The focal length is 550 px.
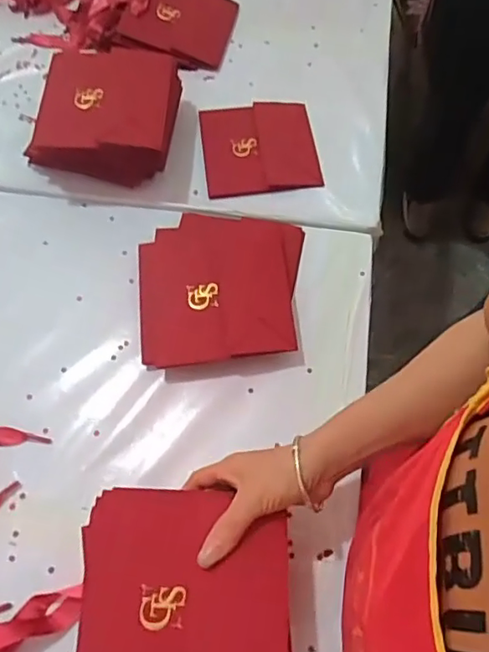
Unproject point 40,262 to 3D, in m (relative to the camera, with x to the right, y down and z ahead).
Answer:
(-0.229, -0.072, 0.635)

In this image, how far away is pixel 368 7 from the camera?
2.673 feet

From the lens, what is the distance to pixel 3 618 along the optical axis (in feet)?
1.552

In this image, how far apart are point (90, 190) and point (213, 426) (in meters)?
0.325

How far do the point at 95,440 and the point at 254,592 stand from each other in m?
0.217

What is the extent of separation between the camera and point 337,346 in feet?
1.907

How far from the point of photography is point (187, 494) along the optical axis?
450 millimetres

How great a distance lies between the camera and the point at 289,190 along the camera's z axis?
0.648 meters

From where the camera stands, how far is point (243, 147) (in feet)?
2.223

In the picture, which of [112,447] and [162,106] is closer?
[112,447]

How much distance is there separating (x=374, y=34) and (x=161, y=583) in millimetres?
777

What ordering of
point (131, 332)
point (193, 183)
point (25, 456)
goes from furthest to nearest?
point (193, 183) > point (131, 332) > point (25, 456)

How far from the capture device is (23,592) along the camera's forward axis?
1.587ft

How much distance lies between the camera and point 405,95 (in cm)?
127.2

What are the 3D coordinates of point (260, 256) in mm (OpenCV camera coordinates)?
(18, -73, 579)

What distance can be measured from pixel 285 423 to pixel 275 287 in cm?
13.6

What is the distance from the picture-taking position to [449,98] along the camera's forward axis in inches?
50.29

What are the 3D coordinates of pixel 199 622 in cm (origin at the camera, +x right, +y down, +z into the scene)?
(-3.0, 20.4, 39.0)

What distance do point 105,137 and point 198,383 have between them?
0.923ft

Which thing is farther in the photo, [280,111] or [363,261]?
[280,111]

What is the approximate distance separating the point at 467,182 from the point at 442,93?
33.6 centimetres

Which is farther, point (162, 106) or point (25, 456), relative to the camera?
point (162, 106)

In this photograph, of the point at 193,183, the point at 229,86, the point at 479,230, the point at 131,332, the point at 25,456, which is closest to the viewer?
the point at 25,456
